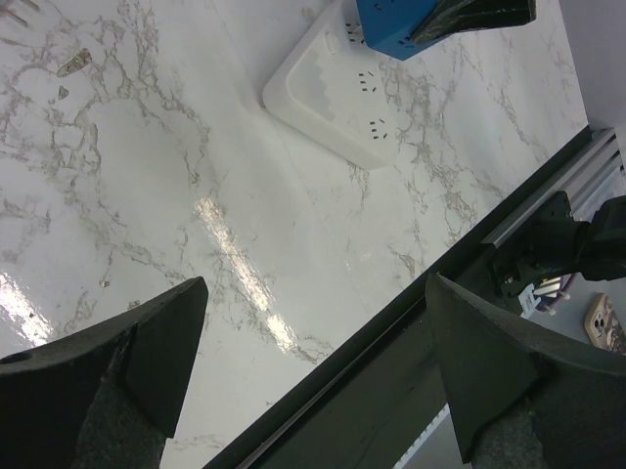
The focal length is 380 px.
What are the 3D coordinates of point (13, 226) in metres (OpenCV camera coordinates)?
(-0.190, -0.006, 0.235)

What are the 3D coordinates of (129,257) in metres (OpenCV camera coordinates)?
(-0.134, 0.015, 0.270)

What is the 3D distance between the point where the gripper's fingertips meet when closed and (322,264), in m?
0.204

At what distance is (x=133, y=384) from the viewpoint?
9.1cm

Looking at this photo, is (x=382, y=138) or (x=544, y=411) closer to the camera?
(x=544, y=411)

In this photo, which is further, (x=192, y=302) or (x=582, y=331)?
(x=582, y=331)

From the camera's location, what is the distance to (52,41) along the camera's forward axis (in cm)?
24.4

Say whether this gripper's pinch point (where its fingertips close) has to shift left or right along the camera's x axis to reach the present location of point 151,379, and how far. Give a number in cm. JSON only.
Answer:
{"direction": "left", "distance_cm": 4.3}

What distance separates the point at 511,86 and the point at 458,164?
15.3cm

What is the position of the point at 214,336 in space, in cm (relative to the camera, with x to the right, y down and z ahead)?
(-8.2, 8.0, 30.2)

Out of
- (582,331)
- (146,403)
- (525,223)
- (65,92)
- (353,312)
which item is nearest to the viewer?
(146,403)

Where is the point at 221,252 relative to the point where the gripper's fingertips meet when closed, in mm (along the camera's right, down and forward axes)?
(-75, -5, 155)

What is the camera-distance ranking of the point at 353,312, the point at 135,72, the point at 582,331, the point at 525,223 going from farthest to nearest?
the point at 582,331
the point at 525,223
the point at 353,312
the point at 135,72

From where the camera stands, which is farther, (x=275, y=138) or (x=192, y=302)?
(x=275, y=138)

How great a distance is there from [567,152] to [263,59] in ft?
1.689

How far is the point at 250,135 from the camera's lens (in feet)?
1.032

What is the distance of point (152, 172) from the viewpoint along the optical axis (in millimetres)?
276

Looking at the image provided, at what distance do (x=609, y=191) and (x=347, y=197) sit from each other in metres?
0.544

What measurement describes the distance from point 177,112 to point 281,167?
92 millimetres

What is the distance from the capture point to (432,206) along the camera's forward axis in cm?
42.6

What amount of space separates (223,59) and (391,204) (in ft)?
0.680

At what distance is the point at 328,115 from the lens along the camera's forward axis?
0.299 metres

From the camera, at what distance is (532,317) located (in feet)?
1.735

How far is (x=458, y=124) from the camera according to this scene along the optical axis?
0.446m

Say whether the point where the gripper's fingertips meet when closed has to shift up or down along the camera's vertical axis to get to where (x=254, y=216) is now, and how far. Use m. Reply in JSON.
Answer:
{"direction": "up", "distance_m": 0.035}

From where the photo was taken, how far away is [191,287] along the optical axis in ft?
0.430

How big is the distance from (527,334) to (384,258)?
0.304m
